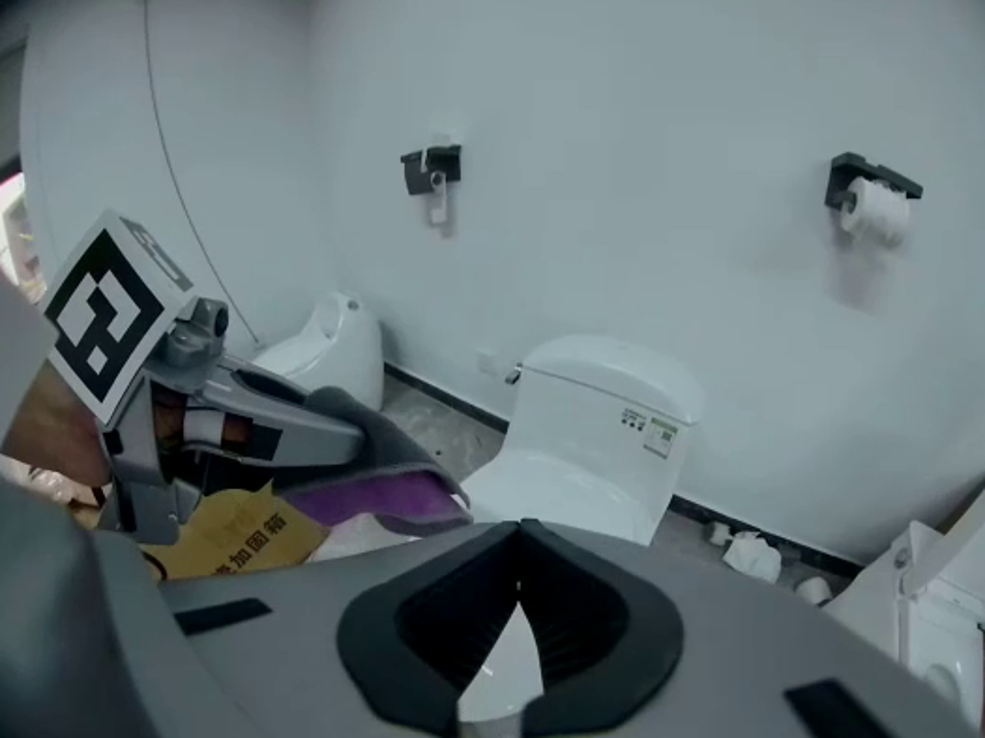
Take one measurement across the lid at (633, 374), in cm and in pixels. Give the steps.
Physical span ≈ 33.7 cm
Endpoints: (543, 344), (704, 399)
Apparent span = sqrt((704 - 543)^2 + (399 - 344)^2) = 170 px
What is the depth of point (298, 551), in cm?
69.1
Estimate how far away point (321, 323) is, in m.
1.145
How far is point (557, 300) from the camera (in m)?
0.798
